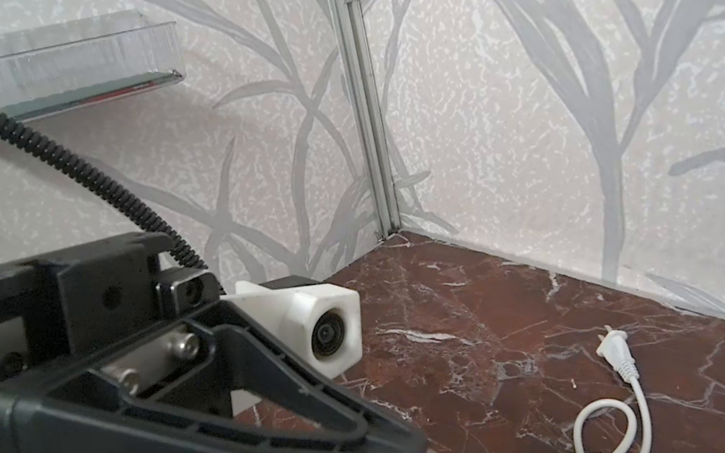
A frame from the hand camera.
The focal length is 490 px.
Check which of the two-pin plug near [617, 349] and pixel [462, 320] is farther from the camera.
Pixel [462, 320] is the farther one.
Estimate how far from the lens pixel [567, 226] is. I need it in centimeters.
Somewhere near 64.1 centimeters.
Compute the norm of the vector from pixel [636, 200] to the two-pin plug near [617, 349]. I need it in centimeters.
approx 18.2 centimeters
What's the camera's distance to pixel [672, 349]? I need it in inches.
18.6 inches, roughly.
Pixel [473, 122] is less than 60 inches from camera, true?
Yes
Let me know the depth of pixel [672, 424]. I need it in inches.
Close to 15.8 inches.
